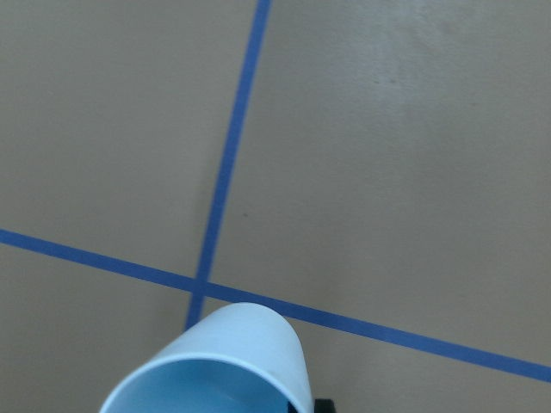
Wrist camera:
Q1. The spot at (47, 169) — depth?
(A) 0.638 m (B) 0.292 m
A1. B

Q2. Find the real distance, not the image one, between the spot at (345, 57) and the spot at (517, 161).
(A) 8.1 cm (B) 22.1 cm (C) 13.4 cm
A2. C

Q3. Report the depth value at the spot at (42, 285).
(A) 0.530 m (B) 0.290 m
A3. B

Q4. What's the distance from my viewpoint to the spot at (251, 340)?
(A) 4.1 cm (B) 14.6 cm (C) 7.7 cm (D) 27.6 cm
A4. B

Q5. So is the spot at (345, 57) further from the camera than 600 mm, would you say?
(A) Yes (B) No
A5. B

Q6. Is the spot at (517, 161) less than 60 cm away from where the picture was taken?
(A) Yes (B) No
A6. A

